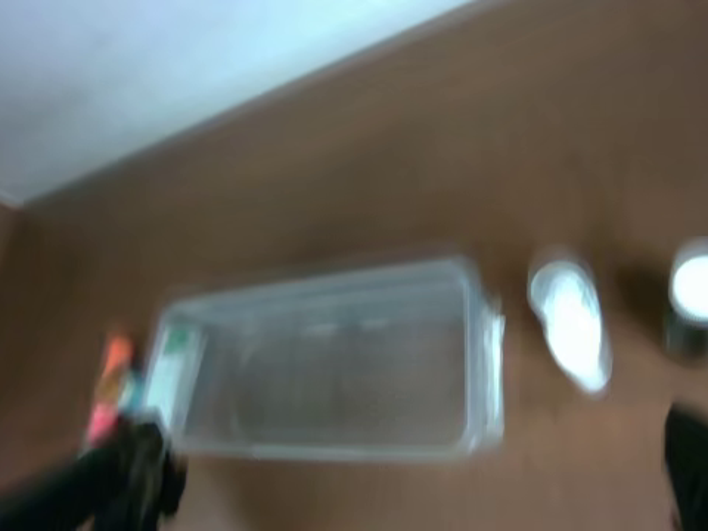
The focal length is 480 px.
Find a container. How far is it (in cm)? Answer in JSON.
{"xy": [328, 368], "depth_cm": 46.7}
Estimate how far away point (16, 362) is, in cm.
72.7
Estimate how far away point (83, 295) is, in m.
0.707
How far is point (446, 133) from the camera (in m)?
0.500
